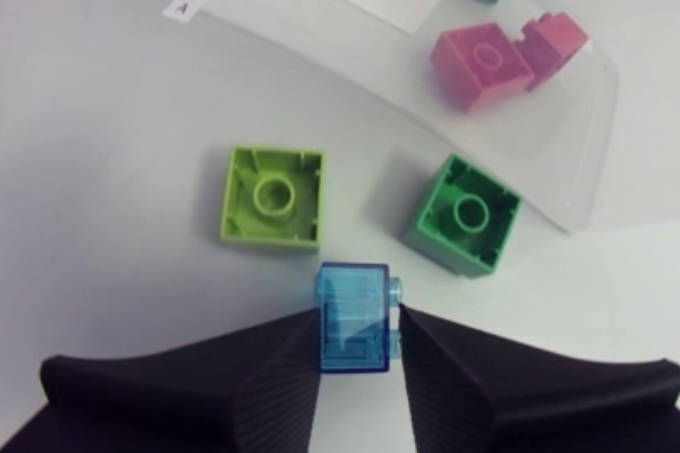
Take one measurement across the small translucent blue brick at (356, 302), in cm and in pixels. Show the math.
Physical span ≈ 3.1 cm
Endpoints: (356, 264), (356, 372)
Span in pixels = 372 − 264 = 108 px
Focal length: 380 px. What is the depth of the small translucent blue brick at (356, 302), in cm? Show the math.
Distance = focal length × physical span ÷ span in pixels = 380 × 3.1 ÷ 108 = 10.9 cm
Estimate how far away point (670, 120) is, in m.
0.199
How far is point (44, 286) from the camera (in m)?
0.113
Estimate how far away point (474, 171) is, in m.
0.131
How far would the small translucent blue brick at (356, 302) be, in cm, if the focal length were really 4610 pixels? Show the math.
Distance = focal length × physical span ÷ span in pixels = 4610 × 3.1 ÷ 108 = 132.3 cm
